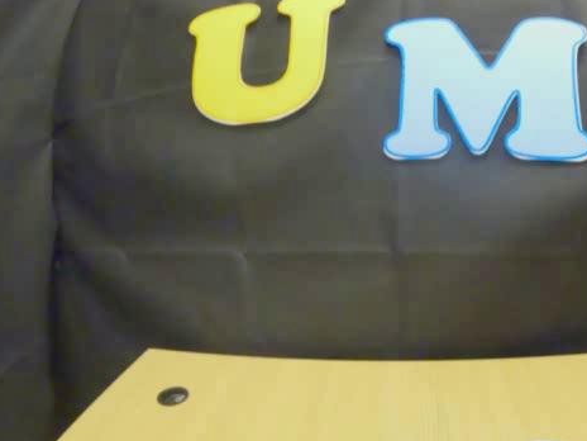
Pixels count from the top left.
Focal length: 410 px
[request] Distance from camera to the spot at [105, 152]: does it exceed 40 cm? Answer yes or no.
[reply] Yes
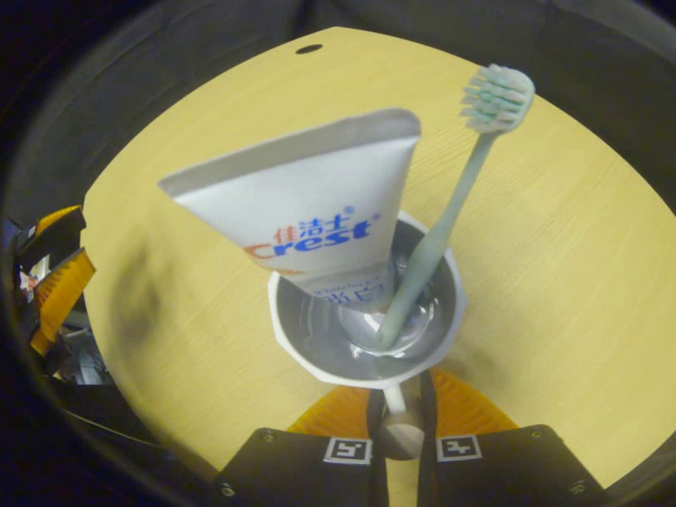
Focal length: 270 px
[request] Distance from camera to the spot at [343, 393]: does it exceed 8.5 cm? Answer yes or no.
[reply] Yes
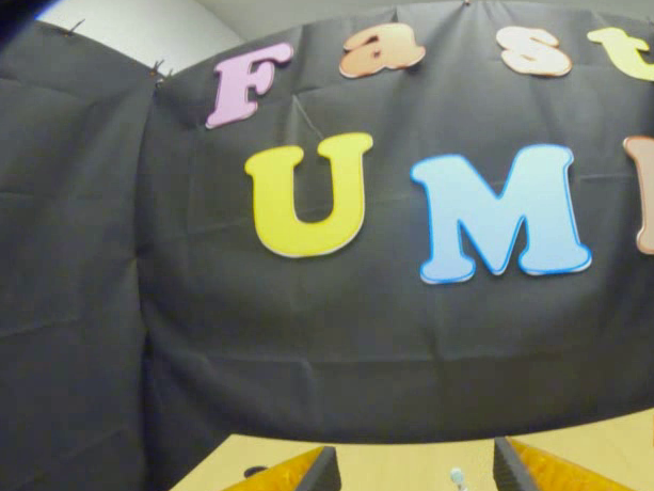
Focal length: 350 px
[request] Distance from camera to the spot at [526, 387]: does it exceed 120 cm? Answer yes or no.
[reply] No
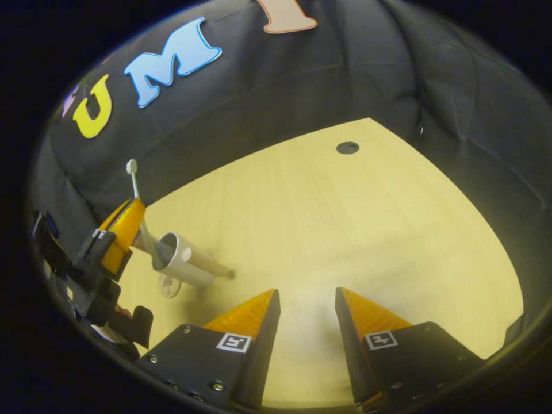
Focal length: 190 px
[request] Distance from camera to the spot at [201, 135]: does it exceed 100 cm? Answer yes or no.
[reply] No
